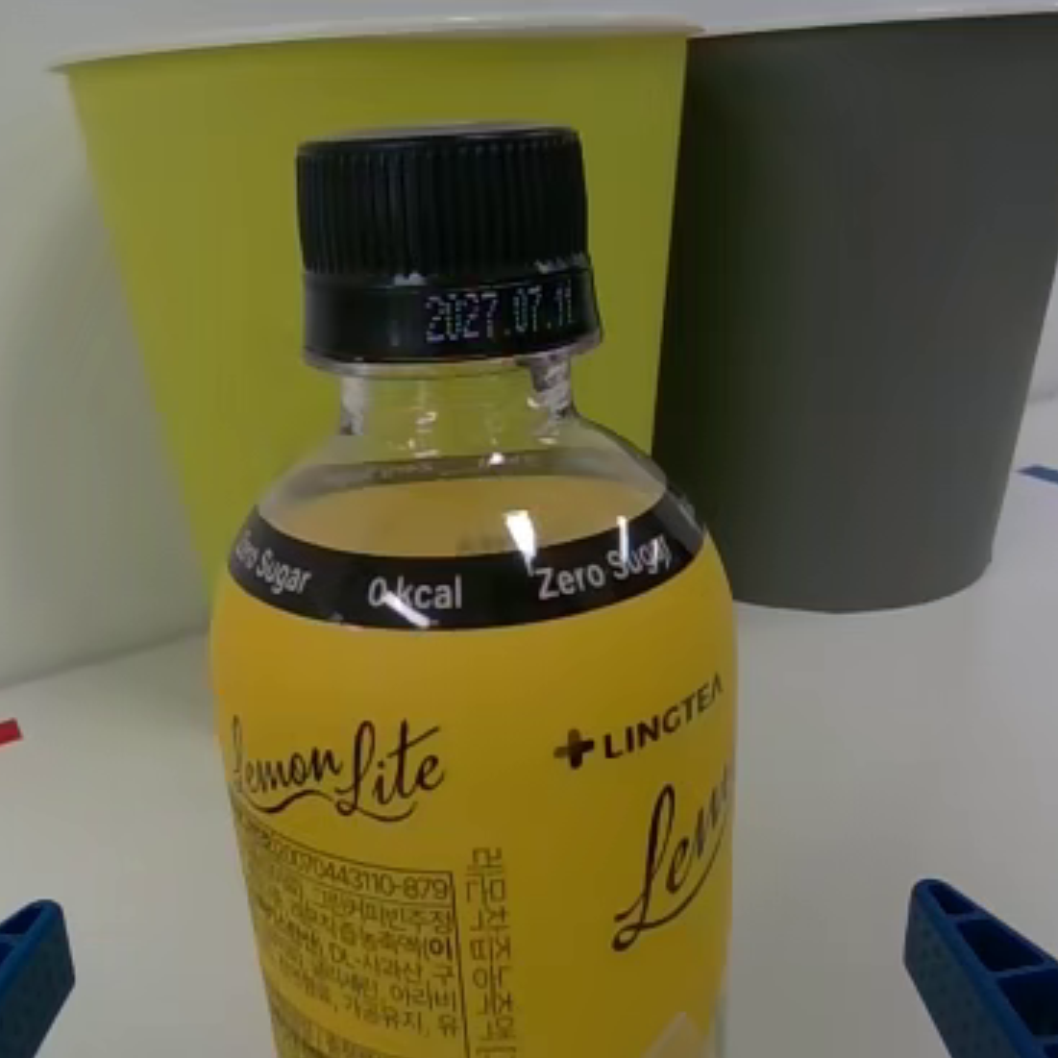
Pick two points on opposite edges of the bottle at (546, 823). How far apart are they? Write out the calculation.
True size: about 5.8 cm
Opposite edges: (234, 823), (730, 823)
Size in pixels = 730 - 234 = 496 px
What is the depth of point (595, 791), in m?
0.114
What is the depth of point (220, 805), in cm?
38.3
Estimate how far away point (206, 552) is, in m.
0.390
